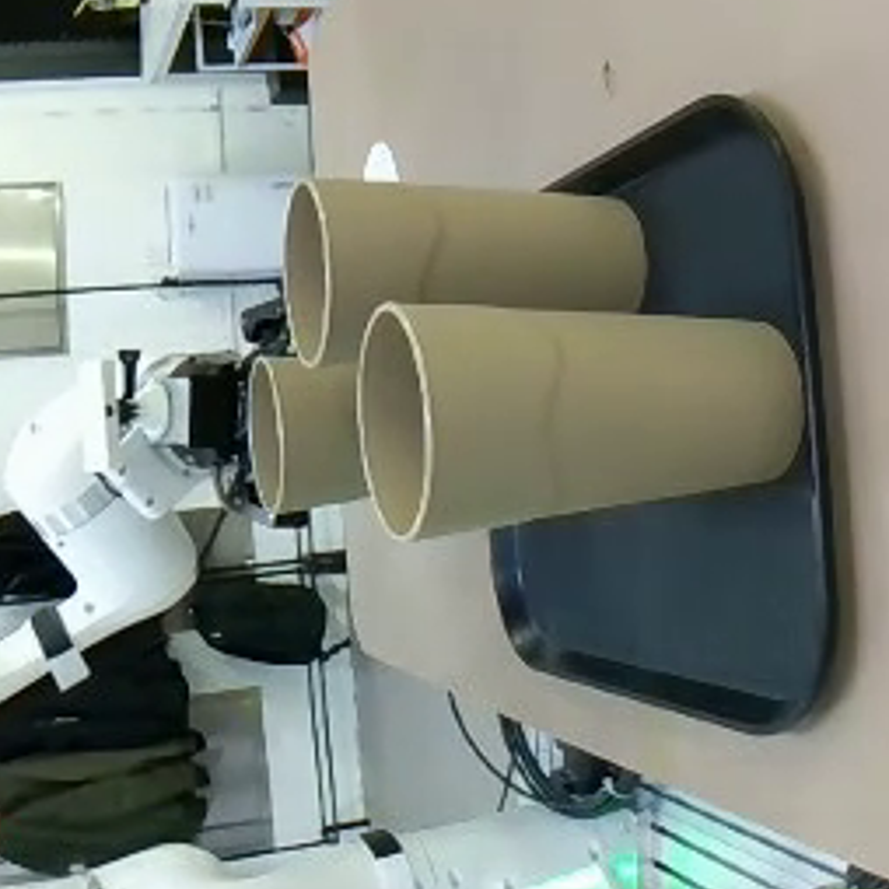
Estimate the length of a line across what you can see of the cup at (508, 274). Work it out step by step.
Physical size ≈ 17.2 cm
Edge pixels: (285, 274), (645, 274)
Size in pixels = 645 - 285 = 360 px
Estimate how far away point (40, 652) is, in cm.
100.4
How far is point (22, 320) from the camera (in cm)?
400.0
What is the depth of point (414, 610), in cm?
99.8
